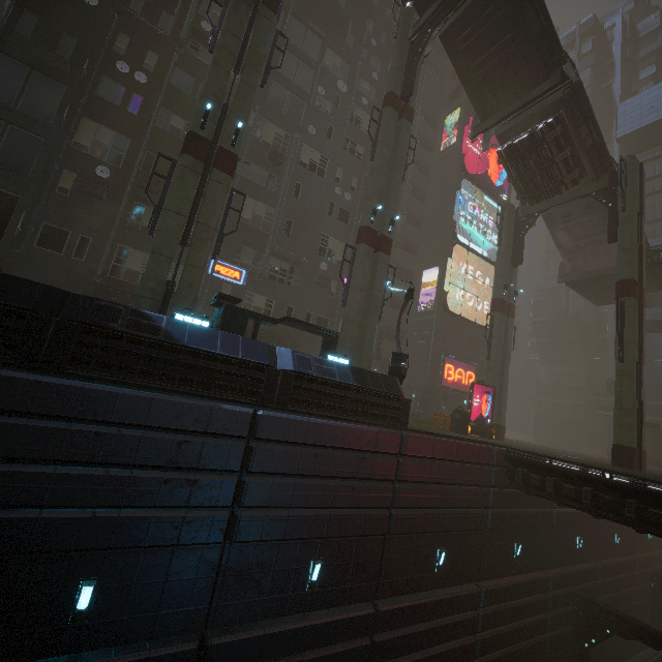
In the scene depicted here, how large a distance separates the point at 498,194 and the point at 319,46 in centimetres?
2254

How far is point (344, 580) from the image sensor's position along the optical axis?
11.2 m

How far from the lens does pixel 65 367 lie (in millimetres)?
7977

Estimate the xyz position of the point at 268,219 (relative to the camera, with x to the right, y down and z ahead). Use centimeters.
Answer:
(-430, -764, 2275)

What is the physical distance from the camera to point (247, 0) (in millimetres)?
15391

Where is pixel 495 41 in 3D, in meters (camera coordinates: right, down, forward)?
(9.47, -16.60, 19.00)

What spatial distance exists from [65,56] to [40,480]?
2002cm

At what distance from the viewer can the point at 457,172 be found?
32.5 m

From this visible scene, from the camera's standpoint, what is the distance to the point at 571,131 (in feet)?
66.3

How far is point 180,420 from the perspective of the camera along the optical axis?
8719 mm

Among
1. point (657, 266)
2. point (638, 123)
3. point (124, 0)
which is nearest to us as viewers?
point (124, 0)

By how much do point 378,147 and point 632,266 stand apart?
15789 millimetres

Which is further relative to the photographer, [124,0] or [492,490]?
[124,0]

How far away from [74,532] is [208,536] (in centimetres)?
302

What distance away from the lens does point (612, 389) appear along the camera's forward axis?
3562 cm

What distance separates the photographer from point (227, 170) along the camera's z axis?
14.3 meters

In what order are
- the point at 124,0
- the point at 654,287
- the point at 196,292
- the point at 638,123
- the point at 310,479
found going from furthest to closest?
the point at 638,123 > the point at 654,287 > the point at 124,0 > the point at 196,292 > the point at 310,479

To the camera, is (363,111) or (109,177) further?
(363,111)

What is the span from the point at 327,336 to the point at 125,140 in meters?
15.9

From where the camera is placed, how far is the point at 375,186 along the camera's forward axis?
18797 millimetres

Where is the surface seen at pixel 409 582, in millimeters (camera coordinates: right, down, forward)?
(2986, 9631, 12656)

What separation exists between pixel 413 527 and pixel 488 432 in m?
10.8

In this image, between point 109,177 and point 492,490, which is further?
point 109,177
